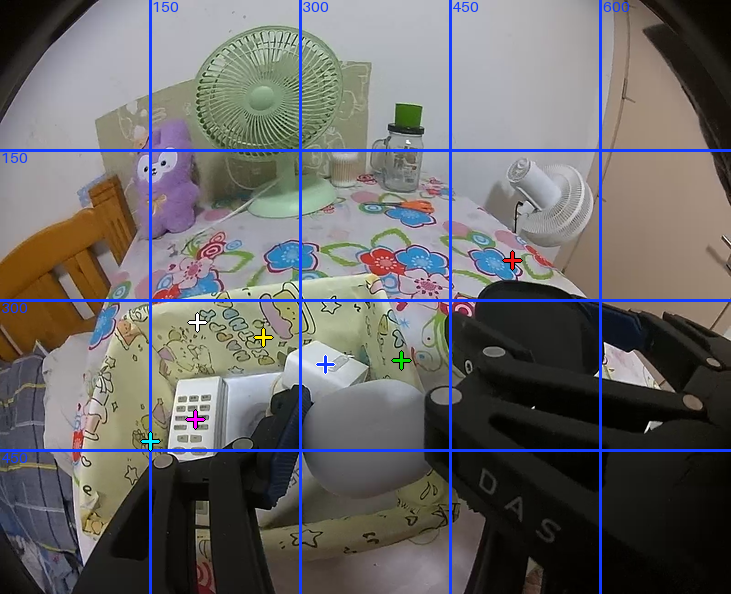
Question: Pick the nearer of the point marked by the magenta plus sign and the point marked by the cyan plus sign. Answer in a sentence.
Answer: For the point marked by the magenta plus sign versus the point marked by the cyan plus sign, closer to the camera is the point marked by the cyan plus sign.

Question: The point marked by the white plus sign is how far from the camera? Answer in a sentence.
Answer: The point marked by the white plus sign sits 16.7 cm from the camera.

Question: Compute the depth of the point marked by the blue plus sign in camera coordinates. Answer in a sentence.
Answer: The image puts the point marked by the blue plus sign at a depth of 17.5 cm.

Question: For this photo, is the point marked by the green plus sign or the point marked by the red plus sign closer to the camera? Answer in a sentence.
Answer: Of the point marked by the green plus sign and the point marked by the red plus sign, the camera is closer to the point marked by the green plus sign.

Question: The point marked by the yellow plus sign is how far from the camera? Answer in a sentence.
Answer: The point marked by the yellow plus sign has a depth from the camera of 19.1 cm.

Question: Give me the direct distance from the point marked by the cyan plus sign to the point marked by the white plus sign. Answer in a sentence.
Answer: Going straight from the point marked by the cyan plus sign to the point marked by the white plus sign covers 9.7 cm.

